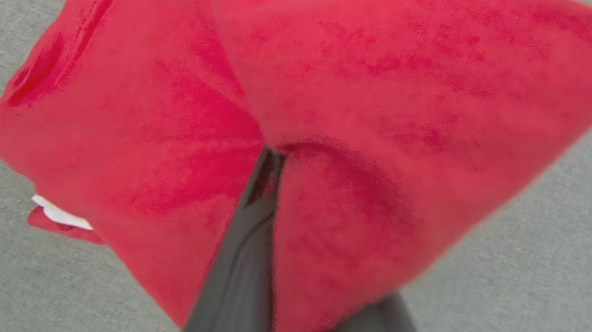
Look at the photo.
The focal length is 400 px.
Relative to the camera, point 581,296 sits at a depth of 26.7 centimeters.
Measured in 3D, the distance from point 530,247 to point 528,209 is 2.4 centimeters.
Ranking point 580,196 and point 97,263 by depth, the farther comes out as point 580,196.
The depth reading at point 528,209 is 25.5 centimeters.
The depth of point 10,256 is 21.8 centimeters.
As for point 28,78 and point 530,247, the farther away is point 530,247.
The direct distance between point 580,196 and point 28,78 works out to 33.3 centimeters.
